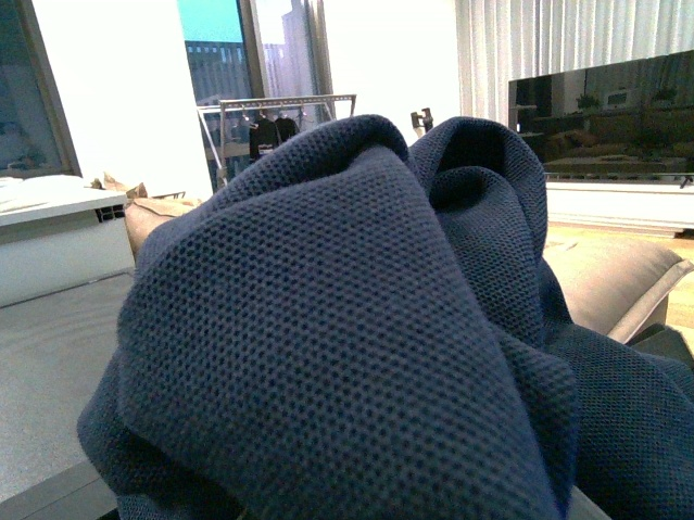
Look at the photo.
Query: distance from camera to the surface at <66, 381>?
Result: 33.7 cm
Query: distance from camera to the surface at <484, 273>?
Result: 7.2 cm
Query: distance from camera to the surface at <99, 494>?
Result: 21.0 cm
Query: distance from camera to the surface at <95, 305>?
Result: 50.9 cm
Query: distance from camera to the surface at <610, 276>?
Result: 77.0 cm
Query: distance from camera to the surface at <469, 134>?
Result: 8.9 cm
